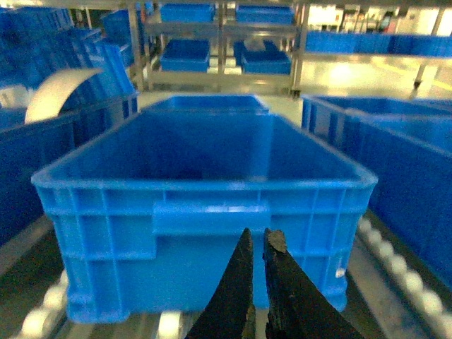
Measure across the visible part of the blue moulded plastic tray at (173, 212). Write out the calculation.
Real span ≈ 29.1 cm
Edges: (52, 219), (367, 202)
Apparent span = √((367 − 52)² + (219 − 202)²) = 315 px
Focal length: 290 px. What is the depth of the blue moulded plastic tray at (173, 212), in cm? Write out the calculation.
Distance = focal length × real span / apparent span = 290 × 29.1 / 315 = 26.8 cm
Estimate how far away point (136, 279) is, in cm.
28.6
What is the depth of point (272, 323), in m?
0.08
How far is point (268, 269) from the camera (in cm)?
9.1
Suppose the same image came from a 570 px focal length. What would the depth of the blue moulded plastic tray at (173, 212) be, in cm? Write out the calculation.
Distance = focal length × real span / apparent span = 570 × 29.1 / 315 = 52.7 cm
